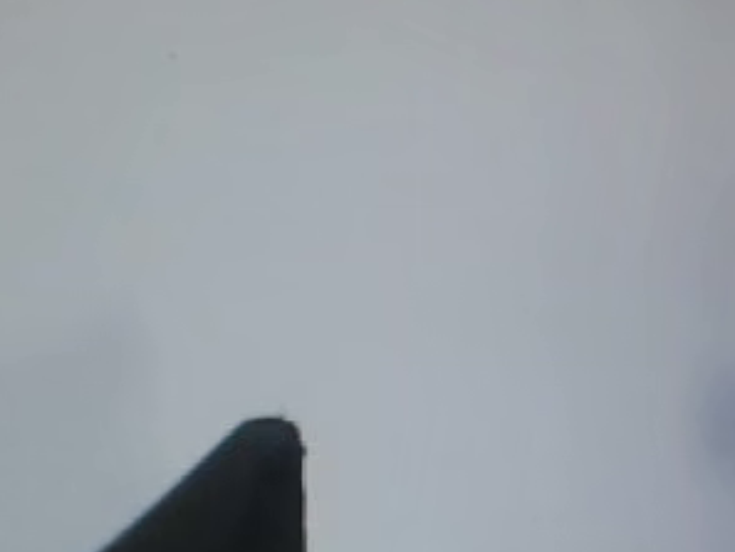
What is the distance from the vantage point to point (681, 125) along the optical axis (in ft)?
1.316

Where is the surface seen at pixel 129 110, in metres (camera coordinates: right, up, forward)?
(-0.079, 0.056, 0.423)

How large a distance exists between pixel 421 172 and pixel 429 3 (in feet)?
0.211

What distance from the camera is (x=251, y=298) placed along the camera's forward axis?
0.399 m

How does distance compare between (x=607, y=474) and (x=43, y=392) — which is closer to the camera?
(x=607, y=474)

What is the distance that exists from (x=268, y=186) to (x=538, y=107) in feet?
0.309

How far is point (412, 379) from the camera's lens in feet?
1.263

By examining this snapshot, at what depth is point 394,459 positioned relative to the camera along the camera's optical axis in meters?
0.378

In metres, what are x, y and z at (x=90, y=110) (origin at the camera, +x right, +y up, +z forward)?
(-0.092, 0.056, 0.424)

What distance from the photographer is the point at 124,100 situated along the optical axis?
0.425 metres

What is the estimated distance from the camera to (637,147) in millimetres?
400

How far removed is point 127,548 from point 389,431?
0.939 ft

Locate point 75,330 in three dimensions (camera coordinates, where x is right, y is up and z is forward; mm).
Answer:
(-90, -16, 401)

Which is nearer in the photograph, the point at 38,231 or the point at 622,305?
the point at 622,305

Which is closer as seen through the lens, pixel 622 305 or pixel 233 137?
pixel 622 305

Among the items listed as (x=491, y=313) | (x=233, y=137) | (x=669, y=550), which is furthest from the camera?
(x=233, y=137)

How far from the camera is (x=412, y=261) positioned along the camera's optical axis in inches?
15.61

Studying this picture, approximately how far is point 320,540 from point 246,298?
0.261ft

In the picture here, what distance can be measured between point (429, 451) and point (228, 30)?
0.162m

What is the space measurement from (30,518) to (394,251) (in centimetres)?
13.3

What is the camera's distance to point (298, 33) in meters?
0.426

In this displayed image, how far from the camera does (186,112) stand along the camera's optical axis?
42.1cm

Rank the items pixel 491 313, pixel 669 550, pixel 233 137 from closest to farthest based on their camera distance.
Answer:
pixel 669 550 < pixel 491 313 < pixel 233 137
